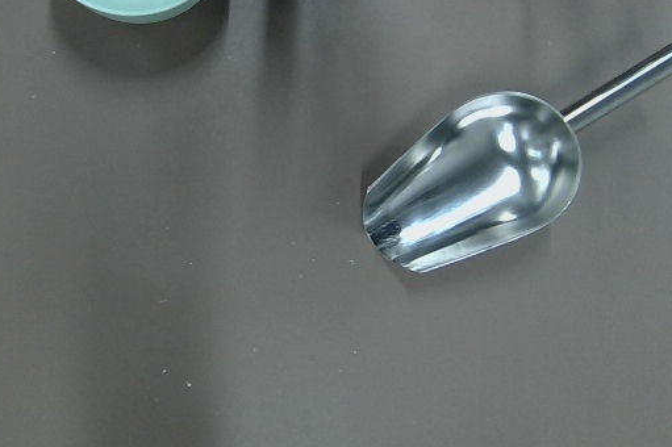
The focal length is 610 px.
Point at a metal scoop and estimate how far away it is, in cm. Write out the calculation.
Pixel: (489, 175)
Endpoints: (503, 93), (553, 220)
Span in the image = sqrt((553 - 503)^2 + (220 - 93)^2) = 136 px
Actual span: about 9.2 cm
Distance from the camera = focal length * actual span / span in the image = 610 * 9.2 / 136 = 41.3 cm
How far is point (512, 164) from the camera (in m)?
0.42
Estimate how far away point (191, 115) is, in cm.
44.8
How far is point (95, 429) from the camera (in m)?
0.42
